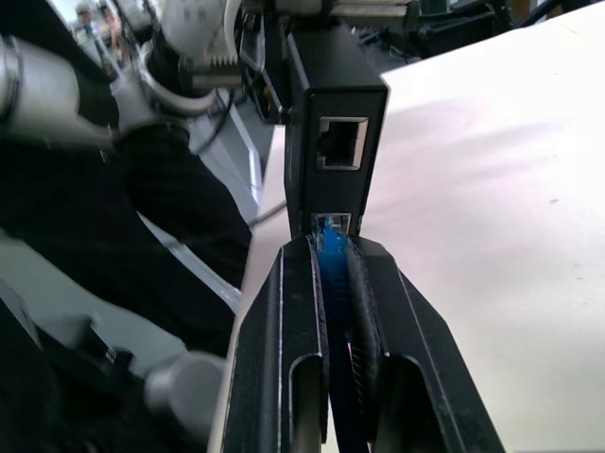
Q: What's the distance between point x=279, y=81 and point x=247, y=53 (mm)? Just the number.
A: 34
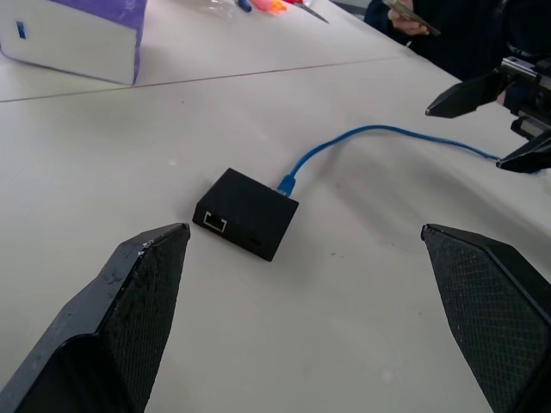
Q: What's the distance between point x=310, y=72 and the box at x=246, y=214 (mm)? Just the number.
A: 318
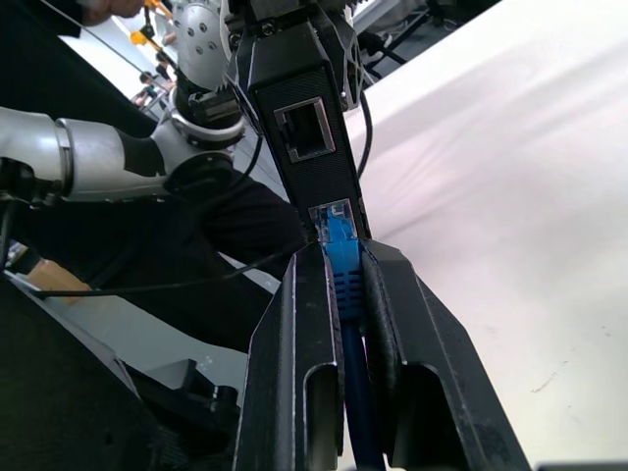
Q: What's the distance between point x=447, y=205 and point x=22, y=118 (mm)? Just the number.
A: 312
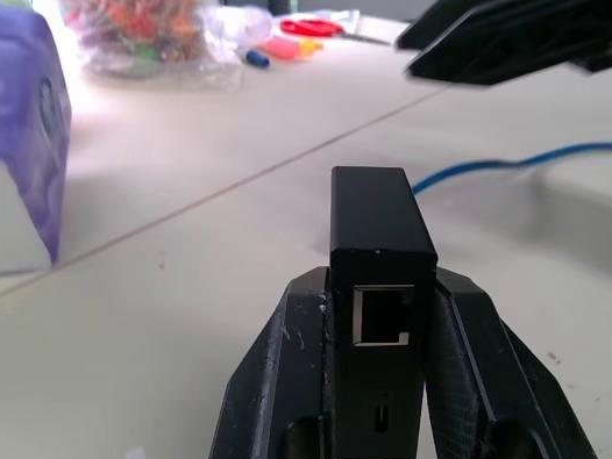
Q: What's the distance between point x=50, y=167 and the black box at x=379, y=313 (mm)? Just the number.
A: 188
